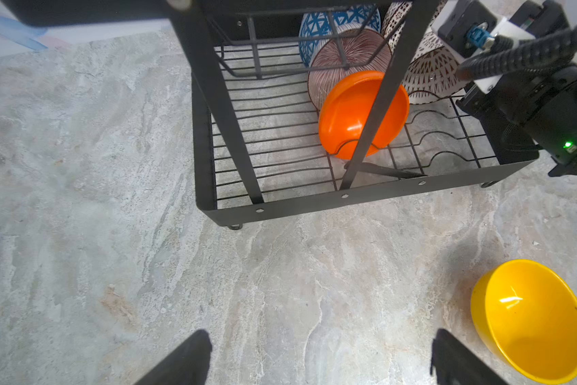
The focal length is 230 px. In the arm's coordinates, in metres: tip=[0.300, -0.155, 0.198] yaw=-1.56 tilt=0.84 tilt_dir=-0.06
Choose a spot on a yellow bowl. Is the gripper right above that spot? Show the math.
Yellow bowl: at (531, 319)
Going straight down, the gripper lands at: (307, 318)
Gap right in the picture ≈ 0.267 m
Gap up in the picture ≈ -0.004 m
Picture right, in the arm's axes = (cos(yaw), sin(yaw)) = (cos(-1.56), sin(-1.56)) = (0.011, -1.000)
Picture up, in the arm's axes = (-sin(yaw), cos(yaw)) = (1.000, 0.011)
Move = gap right × picture right + gap up × picture up = 0.267 × (0.011, -1.000) + (-0.004) × (1.000, 0.011) = (-0.001, -0.267) m
Target = tip + move = (0.300, -0.155) + (-0.001, -0.267) = (0.299, -0.422) m
Distance to move = √((-0.001)² + (-0.267)²) = 0.267 m
Lined up (within 0.02 m)? 0.267 ≥ 0.02, so no
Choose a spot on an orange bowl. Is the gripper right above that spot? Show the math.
Orange bowl: at (350, 113)
Going straight down, the gripper lands at: (307, 318)
Gap right in the picture ≈ 0.048 m
Gap up in the picture ≈ 0.223 m
Picture right, in the arm's axes = (cos(yaw), sin(yaw)) = (cos(-1.56), sin(-1.56)) = (0.011, -1.000)
Picture up, in the arm's axes = (-sin(yaw), cos(yaw)) = (1.000, 0.011)
Move = gap right × picture right + gap up × picture up = 0.048 × (0.011, -1.000) + 0.223 × (1.000, 0.011) = (0.224, -0.046) m
Target = tip + move = (0.300, -0.155) + (0.224, -0.046) = (0.524, -0.201) m
Distance to move = √(0.224² + (-0.046)²) = 0.229 m
Lined up (within 0.02 m)? 0.229 ≥ 0.02, so no
